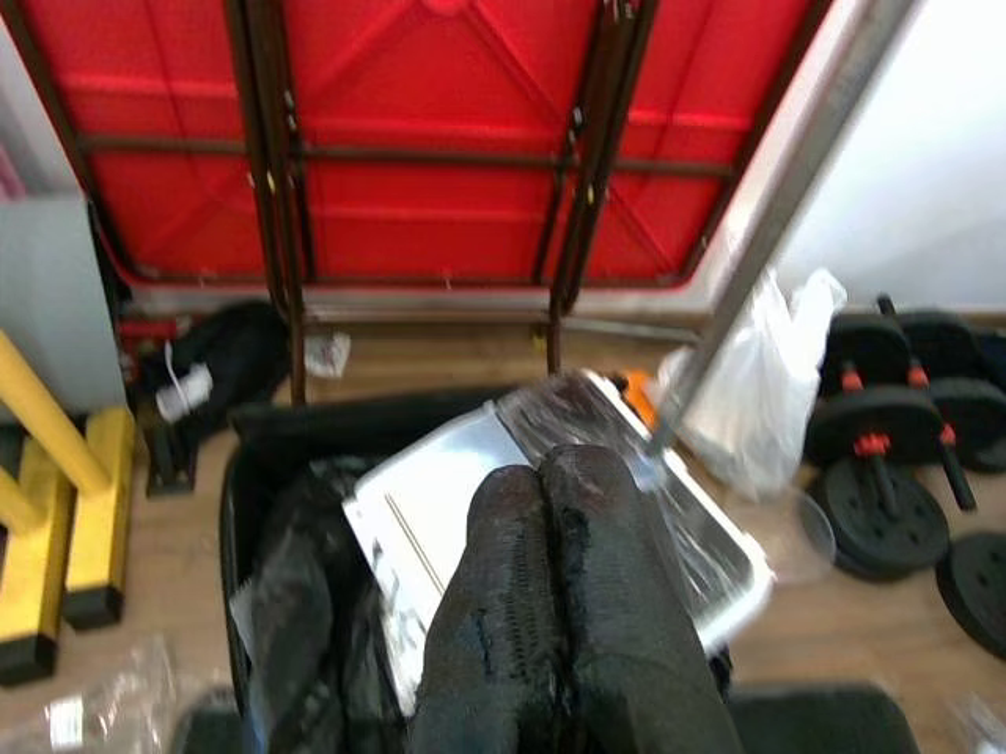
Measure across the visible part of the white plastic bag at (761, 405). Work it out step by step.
Real size ≈ 36.1 cm
Edge pixels: (721, 479), (831, 277)
Size in the image = √((831 − 721)² + (479 − 277)²) = 230 px
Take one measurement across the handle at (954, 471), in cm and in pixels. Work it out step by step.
Real size ≈ 11.6 cm
Edge pixels: (942, 441), (970, 511)
Size in the image = √((970 − 942)² + (511 − 441)²) = 75 px
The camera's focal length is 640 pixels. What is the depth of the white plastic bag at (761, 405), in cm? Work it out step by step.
Distance = focal length × real size ÷ size in the image = 640 × 36.1 ÷ 230 = 100.5 cm
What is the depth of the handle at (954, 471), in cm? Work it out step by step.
Distance = focal length × real size ÷ size in the image = 640 × 11.6 ÷ 75 = 99.0 cm
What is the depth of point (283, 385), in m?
1.039
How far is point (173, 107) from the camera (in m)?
0.717
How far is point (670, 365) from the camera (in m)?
1.061
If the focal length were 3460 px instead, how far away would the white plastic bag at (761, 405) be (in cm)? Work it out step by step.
Distance = focal length × real size ÷ size in the image = 3460 × 36.1 ÷ 230 = 543.1 cm
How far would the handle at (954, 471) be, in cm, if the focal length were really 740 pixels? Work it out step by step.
Distance = focal length × real size ÷ size in the image = 740 × 11.6 ÷ 75 = 114.5 cm
